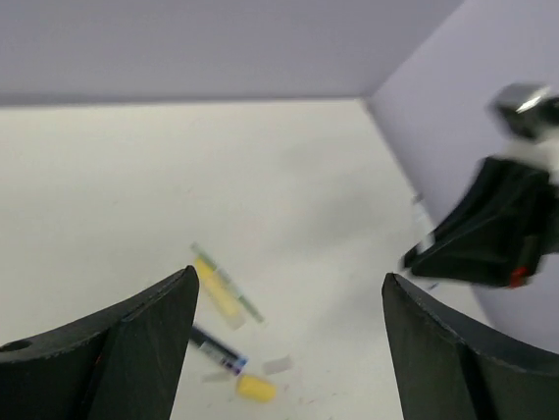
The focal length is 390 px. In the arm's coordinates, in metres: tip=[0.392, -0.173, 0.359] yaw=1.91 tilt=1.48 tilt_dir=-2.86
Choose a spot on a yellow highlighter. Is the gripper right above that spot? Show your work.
Yellow highlighter: pixel (225, 302)
Going straight down, the gripper lands at: (126, 403)
Error right in the image ~ 0.090 m
Error up in the image ~ 0.131 m
Image right, in the arm's axes = (cos(yaw), sin(yaw)) = (cos(1.91), sin(1.91)) = (-0.333, 0.943)
Image up, in the arm's axes = (-sin(yaw), cos(yaw)) = (-0.943, -0.333)
Move = error right * image right + error up * image up = 0.090 * (-0.333, 0.943) + 0.131 * (-0.943, -0.333) = (-0.154, 0.041) m
New position = tip + move = (0.392, -0.173) + (-0.154, 0.041) = (0.238, -0.132) m
Distance to move = sqrt((-0.154)**2 + 0.041**2) = 0.159 m
Lined up (within 0.02 m)? 0.159 >= 0.02, so no
